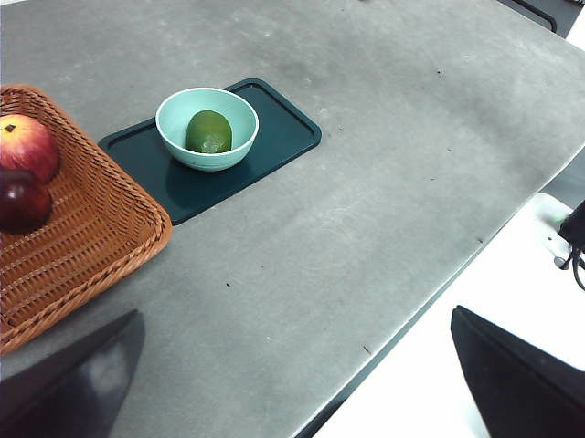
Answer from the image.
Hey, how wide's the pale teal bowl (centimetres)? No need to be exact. ~12 cm.
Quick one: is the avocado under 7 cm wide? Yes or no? Yes.
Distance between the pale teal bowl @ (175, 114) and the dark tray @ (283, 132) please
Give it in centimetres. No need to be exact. ~15 cm.
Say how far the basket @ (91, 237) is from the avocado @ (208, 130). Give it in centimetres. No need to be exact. ~18 cm.
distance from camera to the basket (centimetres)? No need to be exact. ~44 cm.
